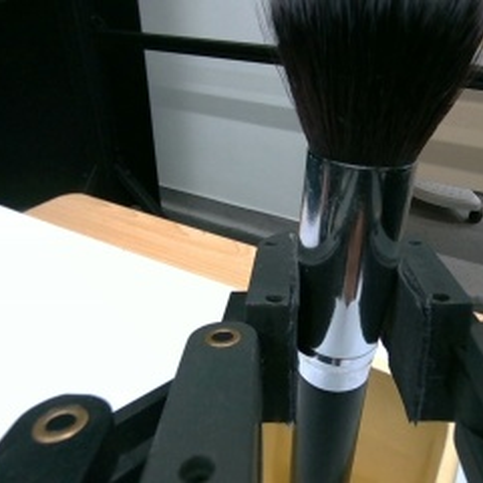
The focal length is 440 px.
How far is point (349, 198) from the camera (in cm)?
7.5
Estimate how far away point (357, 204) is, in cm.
7.6
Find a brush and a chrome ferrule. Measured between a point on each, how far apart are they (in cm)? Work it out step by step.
Brush: at (379, 55), depth ≈ 6.2 cm
Chrome ferrule: at (355, 204), depth ≈ 7.6 cm
Offset in the image plane ≈ 2.0 cm
Depth offset = 7.6 - 6.2 = 1.4 cm
Total distance = √(offset in the image plane² + depth offset²) = √(2.0² + 1.4²) = 2.4 cm
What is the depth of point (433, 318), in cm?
7.5
